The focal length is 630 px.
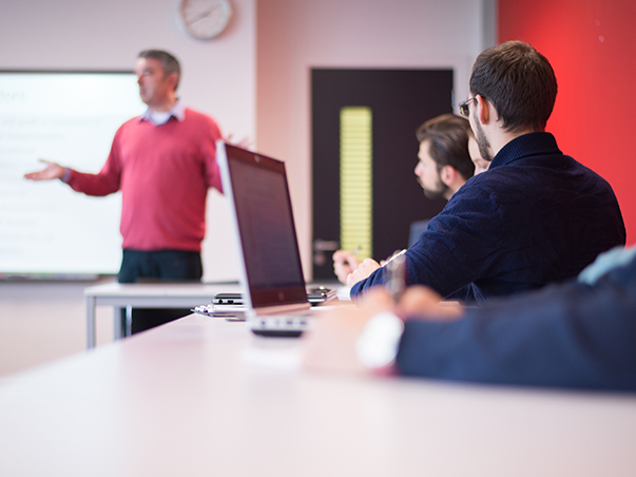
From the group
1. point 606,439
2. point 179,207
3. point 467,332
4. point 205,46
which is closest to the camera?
point 606,439

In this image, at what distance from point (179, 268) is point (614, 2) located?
2.38 meters

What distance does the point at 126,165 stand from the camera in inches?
137

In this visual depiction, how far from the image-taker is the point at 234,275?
15.0 ft

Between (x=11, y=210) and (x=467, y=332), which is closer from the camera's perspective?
(x=467, y=332)

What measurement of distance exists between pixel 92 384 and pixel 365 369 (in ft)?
1.00

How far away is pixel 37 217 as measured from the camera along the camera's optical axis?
14.6 ft

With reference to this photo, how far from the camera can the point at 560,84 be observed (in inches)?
131

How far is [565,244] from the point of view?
1487 mm

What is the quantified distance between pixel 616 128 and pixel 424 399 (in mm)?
2281

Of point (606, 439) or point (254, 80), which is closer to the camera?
point (606, 439)

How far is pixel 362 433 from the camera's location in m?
0.51

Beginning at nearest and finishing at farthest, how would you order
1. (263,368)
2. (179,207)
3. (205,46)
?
(263,368), (179,207), (205,46)

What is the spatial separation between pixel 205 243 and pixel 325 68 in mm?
1632

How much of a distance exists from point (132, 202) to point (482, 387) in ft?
9.94

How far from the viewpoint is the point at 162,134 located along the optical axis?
345 cm

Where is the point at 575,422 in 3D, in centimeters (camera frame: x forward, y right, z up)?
(53, 21, -15)

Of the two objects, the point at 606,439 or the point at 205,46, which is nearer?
the point at 606,439

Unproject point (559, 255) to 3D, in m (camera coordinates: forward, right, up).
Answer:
(1.48, 0.56, -0.04)

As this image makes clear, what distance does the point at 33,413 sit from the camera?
0.57m

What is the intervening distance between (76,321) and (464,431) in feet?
14.4

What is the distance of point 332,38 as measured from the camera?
486 cm

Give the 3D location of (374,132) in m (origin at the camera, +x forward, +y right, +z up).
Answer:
(4.83, 0.43, 0.81)
